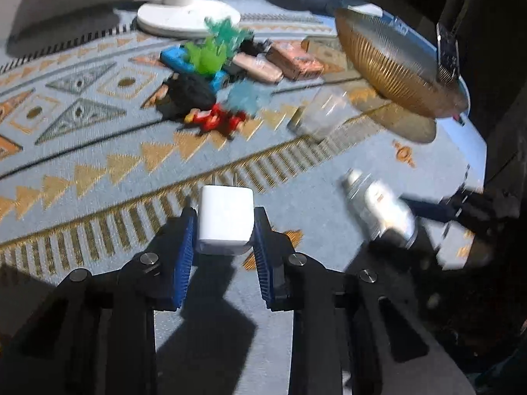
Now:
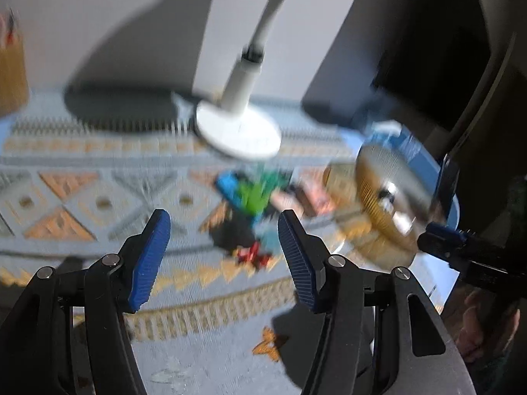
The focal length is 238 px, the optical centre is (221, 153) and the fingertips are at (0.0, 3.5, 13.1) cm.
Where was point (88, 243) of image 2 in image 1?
[14, 156]
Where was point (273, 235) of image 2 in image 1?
[240, 93]
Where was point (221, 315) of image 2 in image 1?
[179, 206]
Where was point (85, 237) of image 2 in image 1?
[12, 151]
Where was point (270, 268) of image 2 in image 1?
[248, 134]
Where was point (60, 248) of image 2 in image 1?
out of view
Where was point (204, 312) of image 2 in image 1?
[154, 207]
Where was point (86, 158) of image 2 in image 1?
[22, 83]
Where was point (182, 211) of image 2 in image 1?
[121, 93]
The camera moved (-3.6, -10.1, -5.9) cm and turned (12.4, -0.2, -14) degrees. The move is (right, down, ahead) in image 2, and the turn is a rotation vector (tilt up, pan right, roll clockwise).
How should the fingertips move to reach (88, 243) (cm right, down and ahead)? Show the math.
Same point in image 1: (14, 156)
Lens distortion: too large to triangulate
Depth ≈ 20.1 cm
Right of the camera ≈ -13.6 cm
Down from the camera ≈ 9.2 cm
Offset = (right, down, depth) − fingertips = (-13.6, 9.2, 20.1) − (0.0, 3.5, 13.1) = (-13.6, 5.7, 7.0) cm
Would the fingertips close on that exact spot? no
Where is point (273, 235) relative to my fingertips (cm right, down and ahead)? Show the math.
Same point in image 1: (240, 93)
Lens distortion: too large to triangulate
Depth ≈ 26.4 cm
Right of the camera ≈ 6.0 cm
Down from the camera ≈ 9.6 cm
Offset = (right, down, depth) − fingertips = (6.0, 9.6, 26.4) − (0.0, 3.5, 13.1) = (6.0, 6.1, 13.3) cm
Would the fingertips close on that exact spot? no
